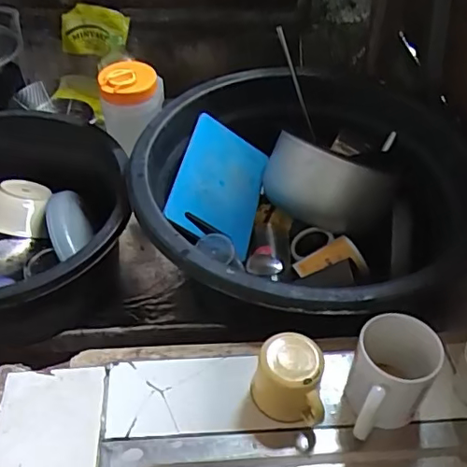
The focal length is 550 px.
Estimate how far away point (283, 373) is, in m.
0.55
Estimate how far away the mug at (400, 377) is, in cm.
56.3
